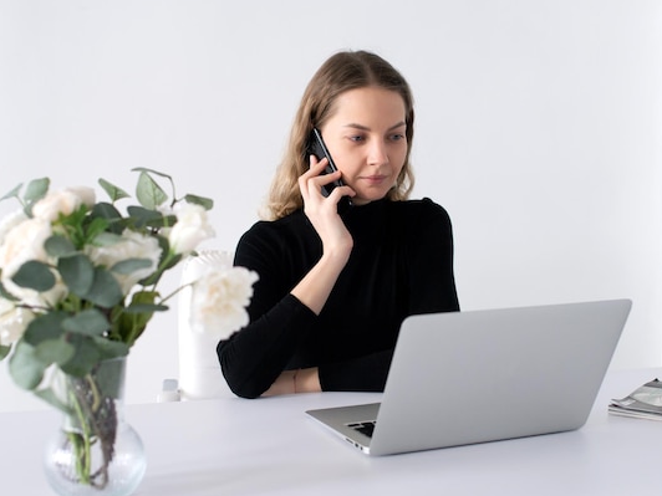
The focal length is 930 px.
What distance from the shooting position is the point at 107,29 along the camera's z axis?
3.03 m

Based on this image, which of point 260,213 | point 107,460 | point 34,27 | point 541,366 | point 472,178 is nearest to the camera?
point 107,460

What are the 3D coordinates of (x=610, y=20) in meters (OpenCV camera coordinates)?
(1.09, -0.89, 3.65)

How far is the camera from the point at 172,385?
2.16 m

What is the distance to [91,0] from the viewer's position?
300cm

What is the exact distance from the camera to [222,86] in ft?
10.4

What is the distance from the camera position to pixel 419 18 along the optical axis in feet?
11.1

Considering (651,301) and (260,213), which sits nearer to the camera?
(260,213)

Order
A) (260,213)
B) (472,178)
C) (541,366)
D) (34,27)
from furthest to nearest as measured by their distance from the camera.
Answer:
(472,178), (34,27), (260,213), (541,366)

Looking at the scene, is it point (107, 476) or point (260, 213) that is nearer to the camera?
point (107, 476)

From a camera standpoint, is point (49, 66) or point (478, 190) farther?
point (478, 190)

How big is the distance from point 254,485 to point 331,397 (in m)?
0.54

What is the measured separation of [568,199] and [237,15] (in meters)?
1.48

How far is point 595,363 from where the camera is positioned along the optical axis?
4.92 feet

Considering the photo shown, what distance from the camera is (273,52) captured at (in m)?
3.20

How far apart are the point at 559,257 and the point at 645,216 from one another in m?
0.42

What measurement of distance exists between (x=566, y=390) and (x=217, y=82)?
198 cm

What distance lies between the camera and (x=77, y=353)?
1.11 metres

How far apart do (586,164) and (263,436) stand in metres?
2.48

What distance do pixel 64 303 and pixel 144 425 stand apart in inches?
20.5

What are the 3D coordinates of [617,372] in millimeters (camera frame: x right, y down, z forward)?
(619, 268, 2016)

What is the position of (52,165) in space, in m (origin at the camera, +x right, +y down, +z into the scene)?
(-0.91, -0.27, 3.02)

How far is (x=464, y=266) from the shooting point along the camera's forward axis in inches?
139
